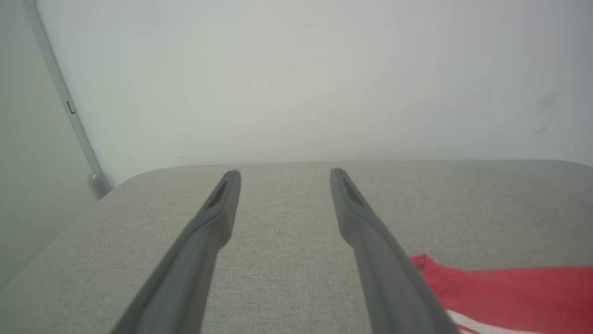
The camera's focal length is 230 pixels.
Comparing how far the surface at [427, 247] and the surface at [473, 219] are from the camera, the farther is the surface at [473, 219].
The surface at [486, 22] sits 555 millimeters from the camera.
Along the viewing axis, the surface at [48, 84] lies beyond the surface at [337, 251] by 272 millimeters.
